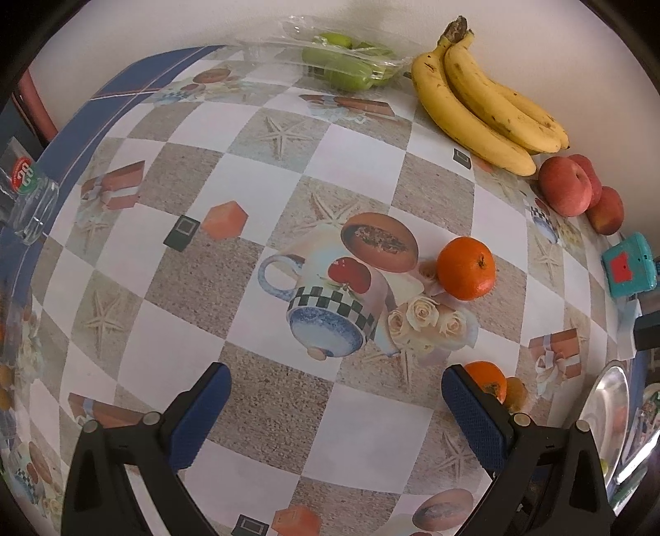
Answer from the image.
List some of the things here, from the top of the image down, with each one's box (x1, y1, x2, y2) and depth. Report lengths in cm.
yellow banana bunch: [411, 16, 536, 176]; 17.4 cm
orange fruit: [437, 237, 496, 301]; 13.3 cm
orange fruit: [464, 361, 507, 403]; 11.8 cm
orange fruit: [504, 377, 528, 414]; 12.8 cm

